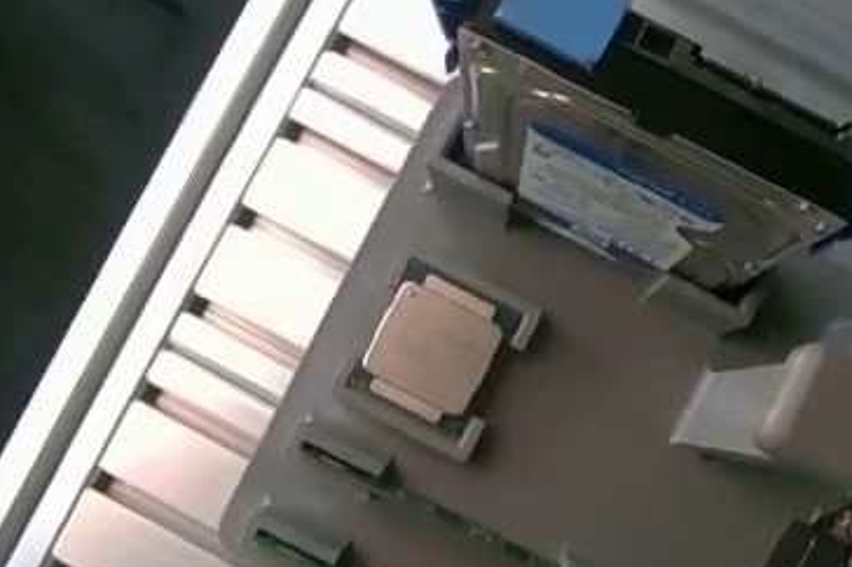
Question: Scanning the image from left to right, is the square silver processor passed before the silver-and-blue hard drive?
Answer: yes

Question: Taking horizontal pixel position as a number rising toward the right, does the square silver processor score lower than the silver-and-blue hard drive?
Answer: yes

